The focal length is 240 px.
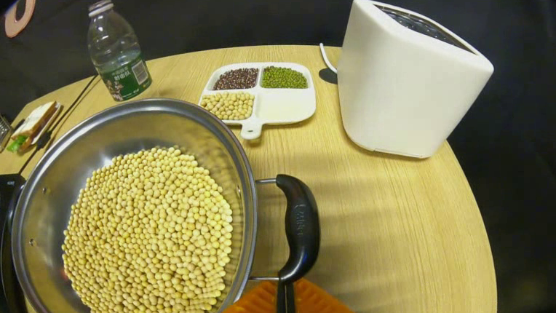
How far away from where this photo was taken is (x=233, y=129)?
27.6cm

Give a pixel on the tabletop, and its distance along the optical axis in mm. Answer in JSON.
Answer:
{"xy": [396, 244], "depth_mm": 180}

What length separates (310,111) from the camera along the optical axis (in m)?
0.28

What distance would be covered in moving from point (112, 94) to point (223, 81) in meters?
0.17

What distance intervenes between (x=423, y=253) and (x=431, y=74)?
183mm

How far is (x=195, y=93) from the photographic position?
1.126 ft

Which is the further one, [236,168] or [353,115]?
[353,115]

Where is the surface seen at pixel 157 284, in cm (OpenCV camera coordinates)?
(-10.5, 12.1, 15.1)

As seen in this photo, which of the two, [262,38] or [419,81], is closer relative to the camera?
[419,81]

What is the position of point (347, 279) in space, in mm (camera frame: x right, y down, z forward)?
(58, 114, 161)

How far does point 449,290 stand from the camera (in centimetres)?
14.1

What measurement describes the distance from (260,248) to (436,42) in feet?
0.82

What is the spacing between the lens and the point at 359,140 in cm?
23.6

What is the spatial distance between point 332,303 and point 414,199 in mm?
172

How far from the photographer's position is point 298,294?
0.10 metres

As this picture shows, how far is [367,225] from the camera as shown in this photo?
0.638 ft

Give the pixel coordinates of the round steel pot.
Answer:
(54,193)

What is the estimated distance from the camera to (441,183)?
0.23 meters

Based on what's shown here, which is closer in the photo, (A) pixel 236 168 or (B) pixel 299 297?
(B) pixel 299 297
